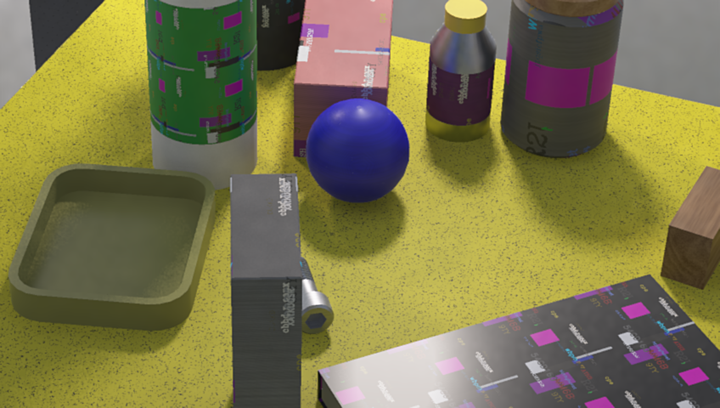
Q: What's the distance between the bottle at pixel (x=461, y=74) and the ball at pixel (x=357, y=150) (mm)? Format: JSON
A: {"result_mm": 121}
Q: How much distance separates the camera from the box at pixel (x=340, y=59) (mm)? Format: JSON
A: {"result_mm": 1269}
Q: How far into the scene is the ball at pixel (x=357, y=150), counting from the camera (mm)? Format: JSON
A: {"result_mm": 1191}
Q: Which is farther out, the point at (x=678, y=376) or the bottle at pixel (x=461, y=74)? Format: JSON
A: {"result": "bottle at pixel (x=461, y=74)"}
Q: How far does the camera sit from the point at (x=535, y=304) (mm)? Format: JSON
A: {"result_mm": 1157}
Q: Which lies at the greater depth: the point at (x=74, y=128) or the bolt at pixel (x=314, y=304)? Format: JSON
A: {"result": "point at (x=74, y=128)"}
